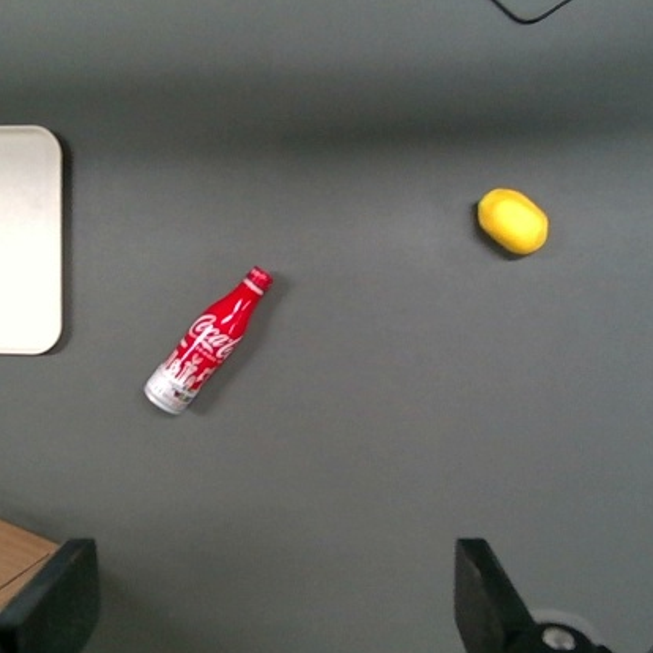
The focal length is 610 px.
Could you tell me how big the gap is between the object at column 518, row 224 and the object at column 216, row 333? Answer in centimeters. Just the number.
23.5
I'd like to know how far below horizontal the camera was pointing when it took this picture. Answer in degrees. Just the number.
87
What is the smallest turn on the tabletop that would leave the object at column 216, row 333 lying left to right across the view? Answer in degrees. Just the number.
49
